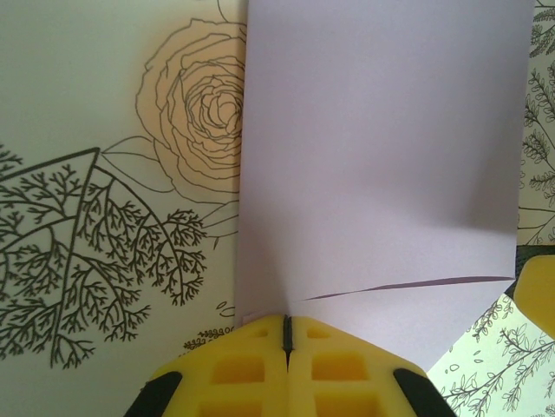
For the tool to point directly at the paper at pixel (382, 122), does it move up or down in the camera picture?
up
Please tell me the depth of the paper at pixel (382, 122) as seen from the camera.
around 9.5 cm
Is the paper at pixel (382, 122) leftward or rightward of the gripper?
right
